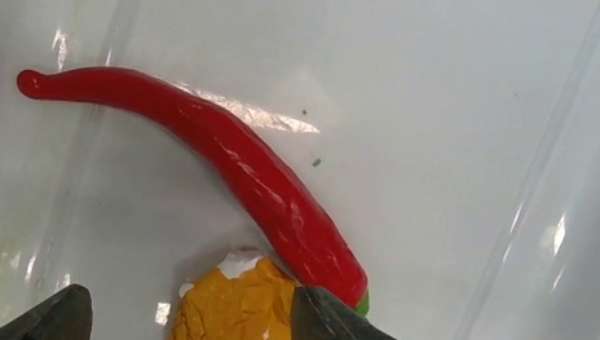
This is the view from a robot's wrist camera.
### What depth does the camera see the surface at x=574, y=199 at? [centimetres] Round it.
28 cm

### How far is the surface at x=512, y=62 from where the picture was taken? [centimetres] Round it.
26 cm

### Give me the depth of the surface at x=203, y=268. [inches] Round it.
9 in

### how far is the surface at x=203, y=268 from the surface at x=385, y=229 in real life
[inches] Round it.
3 in

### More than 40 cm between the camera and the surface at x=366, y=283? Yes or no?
no

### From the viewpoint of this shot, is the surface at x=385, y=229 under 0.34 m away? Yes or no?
yes

